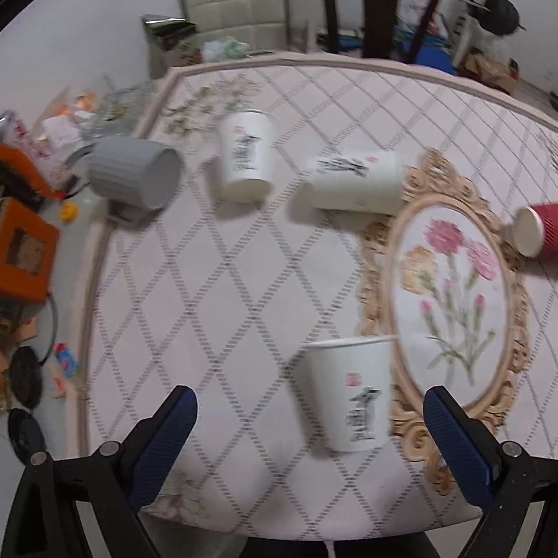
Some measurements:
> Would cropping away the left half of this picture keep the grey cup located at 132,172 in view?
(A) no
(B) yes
A
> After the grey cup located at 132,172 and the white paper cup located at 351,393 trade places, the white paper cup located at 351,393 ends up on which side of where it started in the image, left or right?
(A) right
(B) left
B
